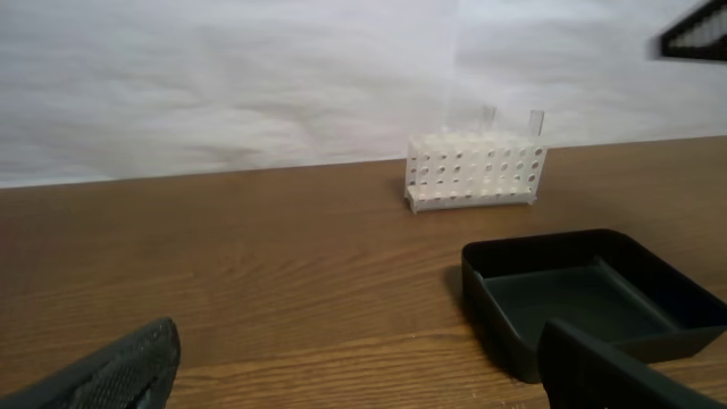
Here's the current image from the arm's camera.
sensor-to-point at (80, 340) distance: 31 centimetres
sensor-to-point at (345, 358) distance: 30 centimetres
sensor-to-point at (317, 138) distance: 62 centimetres
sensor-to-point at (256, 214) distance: 50 centimetres
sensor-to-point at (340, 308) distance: 35 centimetres
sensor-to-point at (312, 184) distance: 57 centimetres
